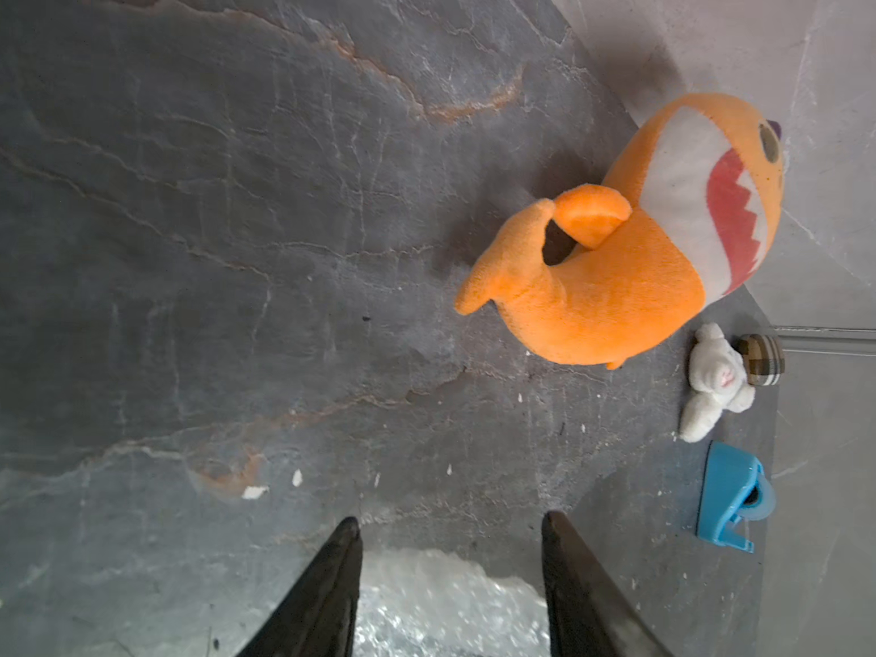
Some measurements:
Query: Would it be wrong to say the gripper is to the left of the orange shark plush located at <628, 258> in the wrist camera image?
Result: no
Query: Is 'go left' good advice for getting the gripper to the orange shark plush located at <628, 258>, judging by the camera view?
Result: no
